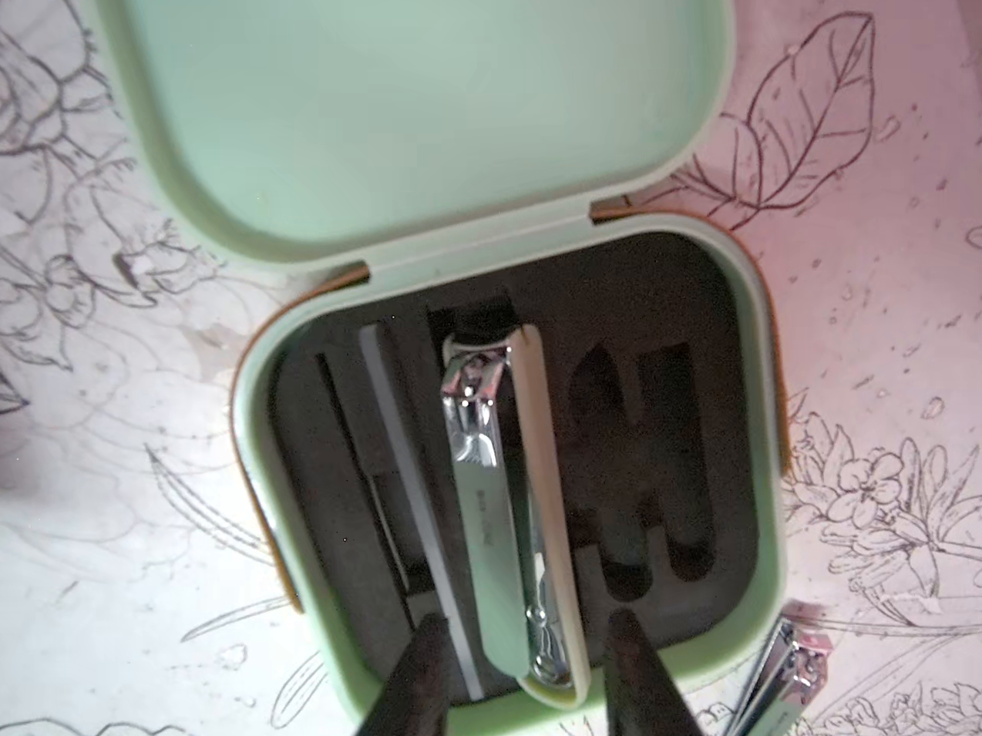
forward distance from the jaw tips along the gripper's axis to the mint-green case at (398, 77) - 0.046 metres
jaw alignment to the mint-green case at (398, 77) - left: 0.026 metres, then up: 0.087 metres
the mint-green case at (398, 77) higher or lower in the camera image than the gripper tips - higher
